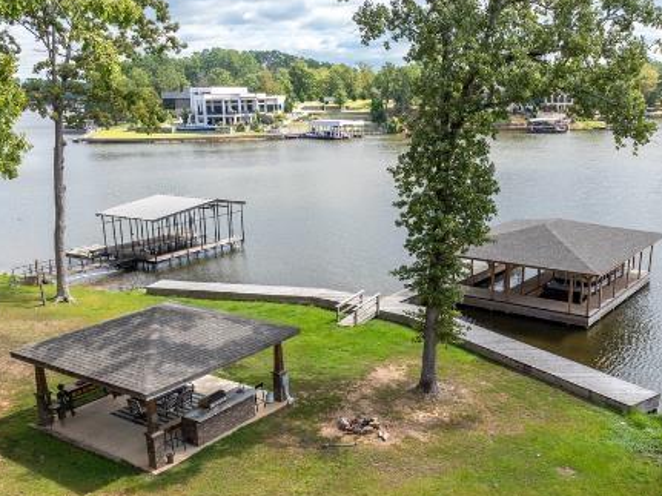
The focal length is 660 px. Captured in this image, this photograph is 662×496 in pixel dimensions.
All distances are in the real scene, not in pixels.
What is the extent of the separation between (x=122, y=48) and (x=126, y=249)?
1763 cm

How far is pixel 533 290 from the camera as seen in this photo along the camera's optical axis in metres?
29.9

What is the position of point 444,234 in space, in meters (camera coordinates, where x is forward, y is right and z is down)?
(16.39, 2.85, -0.34)

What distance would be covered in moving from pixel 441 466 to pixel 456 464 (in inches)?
14.1

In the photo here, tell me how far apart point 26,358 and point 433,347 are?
32.6 feet

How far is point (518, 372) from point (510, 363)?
41cm

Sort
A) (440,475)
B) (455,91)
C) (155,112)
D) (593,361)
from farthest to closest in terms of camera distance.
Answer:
(155,112), (593,361), (455,91), (440,475)

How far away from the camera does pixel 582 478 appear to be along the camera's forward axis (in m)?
13.4

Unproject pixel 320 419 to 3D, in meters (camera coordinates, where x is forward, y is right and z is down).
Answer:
(16.13, -0.26, 4.26)

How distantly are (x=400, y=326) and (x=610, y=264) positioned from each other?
9.59 metres

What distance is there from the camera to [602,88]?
613 inches

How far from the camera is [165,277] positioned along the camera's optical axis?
38.2 meters

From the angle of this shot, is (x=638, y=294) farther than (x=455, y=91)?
Yes

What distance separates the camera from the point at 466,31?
15.6m

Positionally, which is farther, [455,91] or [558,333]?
[558,333]

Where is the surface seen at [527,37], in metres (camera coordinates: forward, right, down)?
(16.03, 4.77, -5.07)

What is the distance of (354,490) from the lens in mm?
12760

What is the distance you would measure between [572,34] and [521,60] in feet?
4.89

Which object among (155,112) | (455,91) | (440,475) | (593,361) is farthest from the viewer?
(155,112)

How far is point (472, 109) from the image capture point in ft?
52.8

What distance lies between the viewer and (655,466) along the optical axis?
46.2 ft

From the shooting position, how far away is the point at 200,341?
48.8 feet

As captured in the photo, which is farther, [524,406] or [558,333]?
[558,333]
